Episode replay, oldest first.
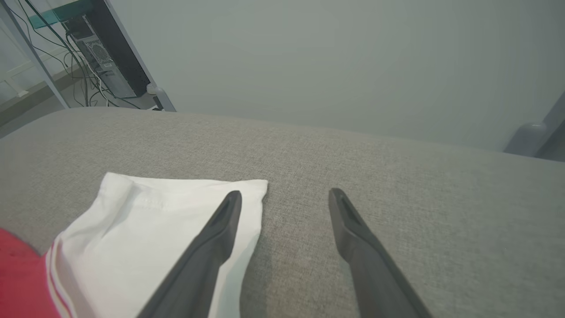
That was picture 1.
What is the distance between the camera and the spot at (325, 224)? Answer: 14.5cm.
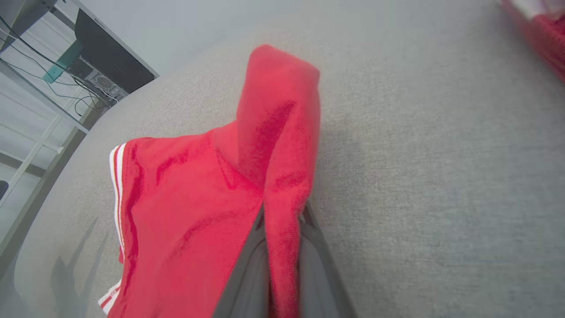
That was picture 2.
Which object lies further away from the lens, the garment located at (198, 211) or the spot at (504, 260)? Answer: The garment located at (198, 211).
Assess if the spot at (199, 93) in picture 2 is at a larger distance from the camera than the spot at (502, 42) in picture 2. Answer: Yes.
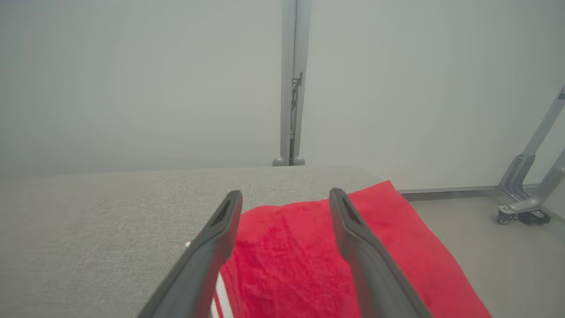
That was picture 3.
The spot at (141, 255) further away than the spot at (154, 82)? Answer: No.
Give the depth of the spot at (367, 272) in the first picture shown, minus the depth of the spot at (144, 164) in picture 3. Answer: -62.8cm.
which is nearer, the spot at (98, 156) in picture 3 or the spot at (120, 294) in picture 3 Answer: The spot at (120, 294) in picture 3.
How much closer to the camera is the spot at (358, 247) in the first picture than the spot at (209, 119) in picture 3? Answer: 57.4cm.
